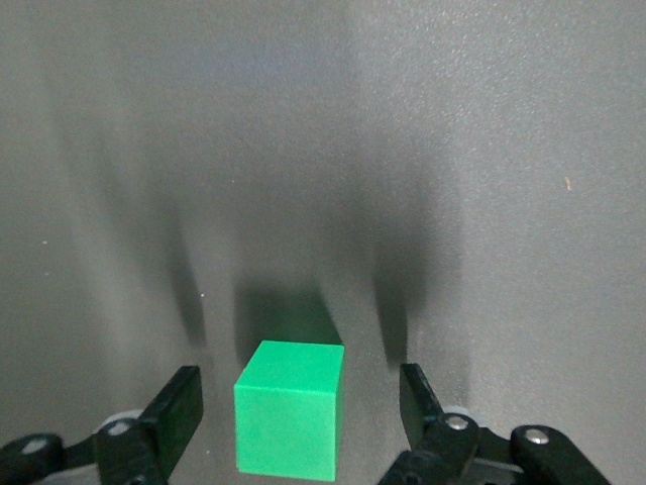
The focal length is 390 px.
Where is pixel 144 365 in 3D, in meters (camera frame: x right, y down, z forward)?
(-0.080, 0.052, 0.171)

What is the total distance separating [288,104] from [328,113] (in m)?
0.015

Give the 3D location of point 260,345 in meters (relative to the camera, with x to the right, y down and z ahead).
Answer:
(-0.027, 0.040, 0.159)

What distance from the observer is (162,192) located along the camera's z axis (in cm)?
15.4

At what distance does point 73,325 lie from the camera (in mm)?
171

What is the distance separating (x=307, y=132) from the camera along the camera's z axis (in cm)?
14.3

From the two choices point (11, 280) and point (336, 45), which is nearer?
point (336, 45)

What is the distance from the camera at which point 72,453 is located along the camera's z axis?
105 mm

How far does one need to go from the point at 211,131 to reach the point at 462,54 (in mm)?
94

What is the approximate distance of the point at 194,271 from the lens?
15.9cm

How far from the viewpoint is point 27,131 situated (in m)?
0.155

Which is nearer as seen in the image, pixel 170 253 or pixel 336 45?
pixel 336 45

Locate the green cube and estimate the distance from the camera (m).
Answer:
[289, 405], 0.132 m

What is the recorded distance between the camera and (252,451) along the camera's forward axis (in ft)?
0.449

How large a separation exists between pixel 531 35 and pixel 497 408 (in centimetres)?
13.8

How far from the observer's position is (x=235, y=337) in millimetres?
164

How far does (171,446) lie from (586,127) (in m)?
0.174
